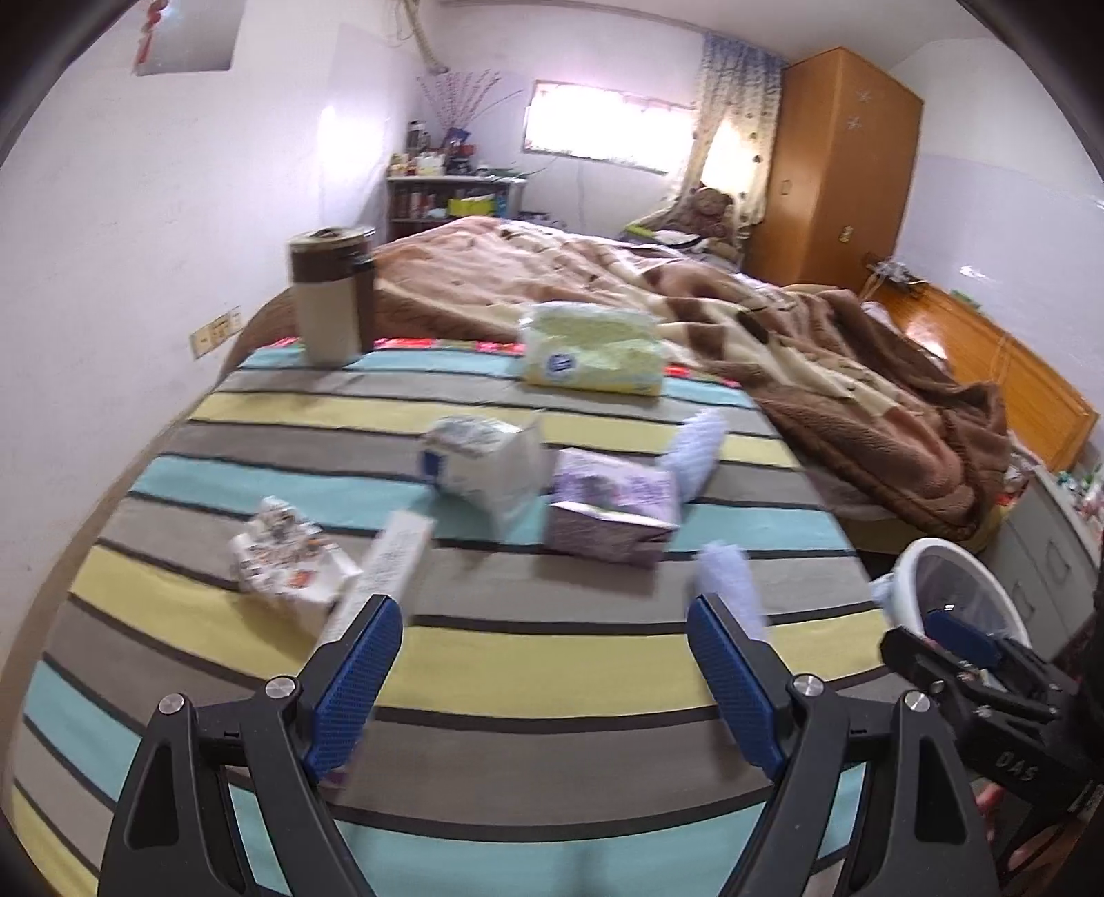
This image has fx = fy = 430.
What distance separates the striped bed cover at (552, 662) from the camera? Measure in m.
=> approximately 0.190 metres
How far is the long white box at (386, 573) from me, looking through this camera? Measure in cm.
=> approximately 17.5 centimetres
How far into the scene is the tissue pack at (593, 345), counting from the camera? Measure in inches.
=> approximately 15.2 inches
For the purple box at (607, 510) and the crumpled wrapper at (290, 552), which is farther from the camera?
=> the purple box
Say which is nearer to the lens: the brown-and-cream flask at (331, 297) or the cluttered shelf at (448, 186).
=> the brown-and-cream flask
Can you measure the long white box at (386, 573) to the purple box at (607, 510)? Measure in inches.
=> approximately 4.6 inches
